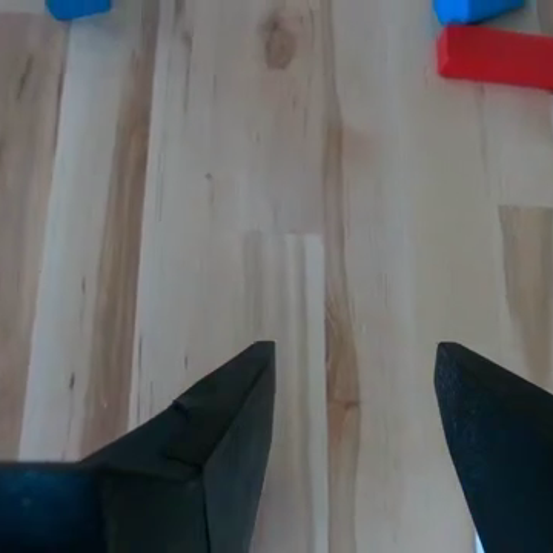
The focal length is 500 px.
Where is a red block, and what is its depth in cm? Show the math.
Location: (487, 54)
Endpoints: (504, 83), (511, 31)
Size in the image = √((511 − 504)² + (83 − 31)²) = 52 px
Actual size ≈ 2.8 cm
Depth = focal length × actual size ÷ size in the image = 500 × 2.8 ÷ 52 = 26.9 cm
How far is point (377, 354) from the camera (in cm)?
24.1
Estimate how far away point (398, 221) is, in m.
0.26
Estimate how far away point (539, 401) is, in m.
0.08
